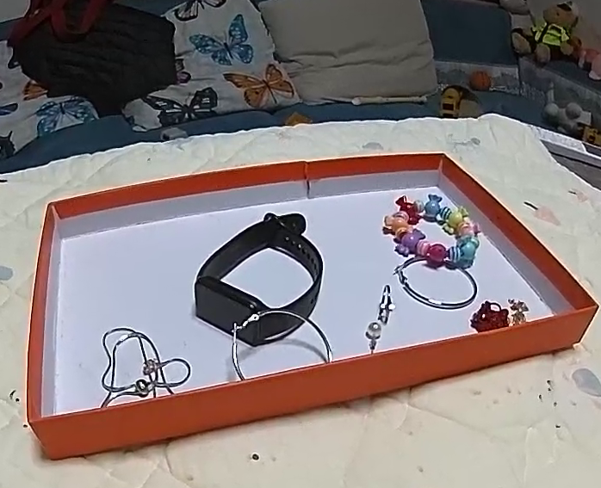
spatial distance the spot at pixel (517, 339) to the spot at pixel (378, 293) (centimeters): 8.7
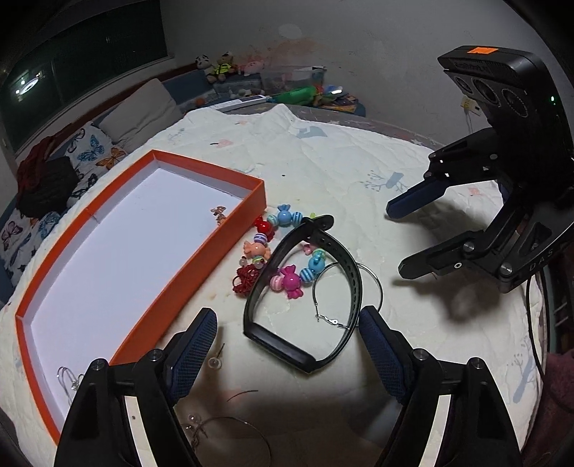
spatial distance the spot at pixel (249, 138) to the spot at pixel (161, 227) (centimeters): 18.0
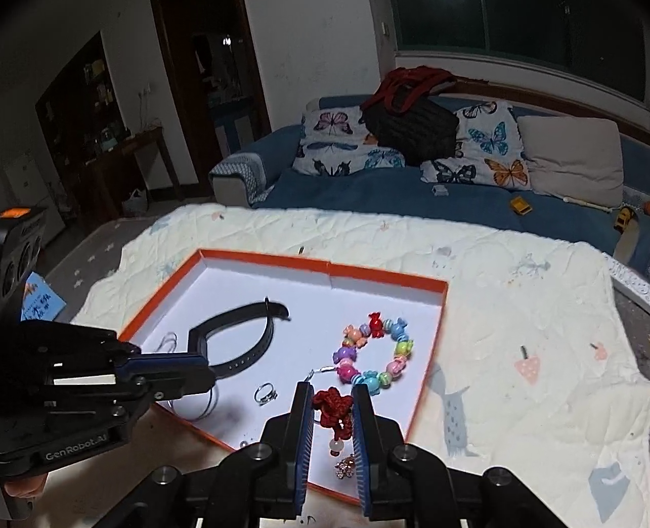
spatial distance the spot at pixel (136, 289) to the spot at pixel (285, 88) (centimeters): 181.5
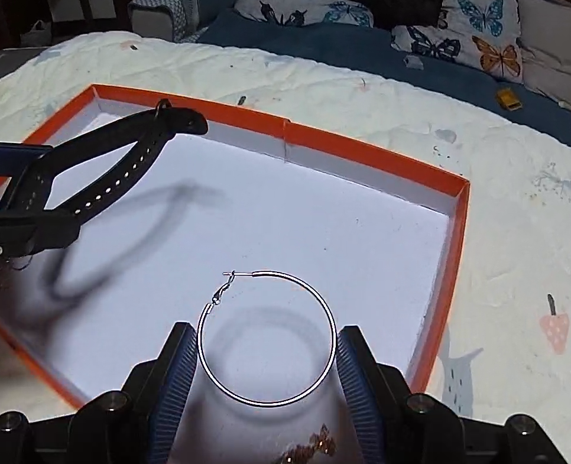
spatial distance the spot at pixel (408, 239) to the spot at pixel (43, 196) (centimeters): 19.6
